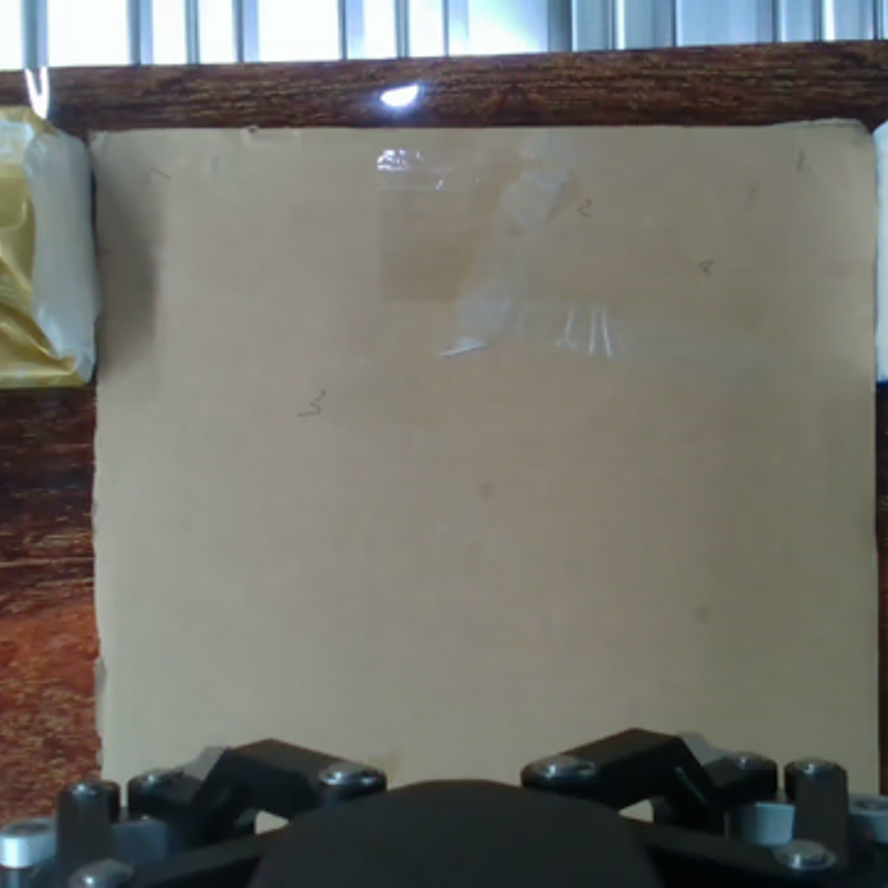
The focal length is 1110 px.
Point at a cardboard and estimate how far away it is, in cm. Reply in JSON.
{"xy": [479, 556], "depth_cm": 40.9}
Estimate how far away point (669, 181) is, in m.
0.412
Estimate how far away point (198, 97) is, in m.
0.415
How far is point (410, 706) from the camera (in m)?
0.409
